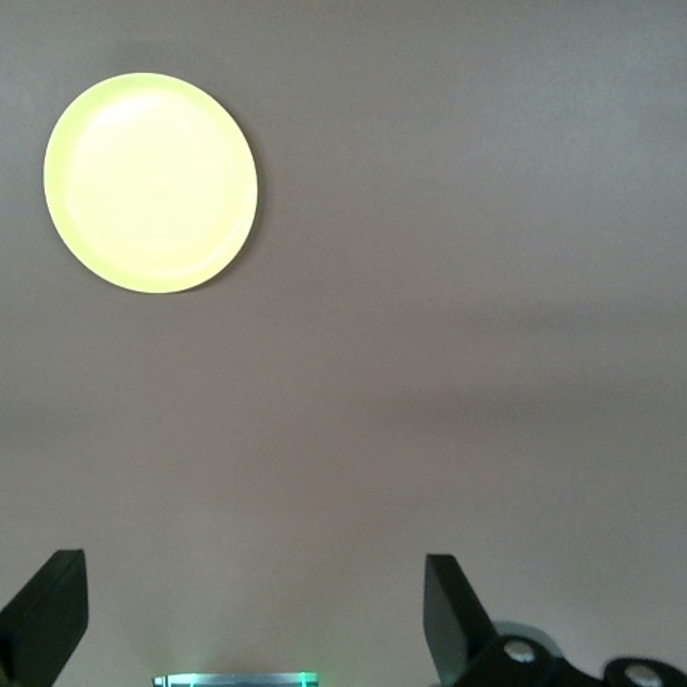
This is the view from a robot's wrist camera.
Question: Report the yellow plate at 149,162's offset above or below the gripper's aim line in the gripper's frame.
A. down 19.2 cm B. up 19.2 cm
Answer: B

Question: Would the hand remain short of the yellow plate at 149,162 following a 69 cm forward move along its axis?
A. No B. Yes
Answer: A

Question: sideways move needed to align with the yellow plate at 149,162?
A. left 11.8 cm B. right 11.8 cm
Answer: A

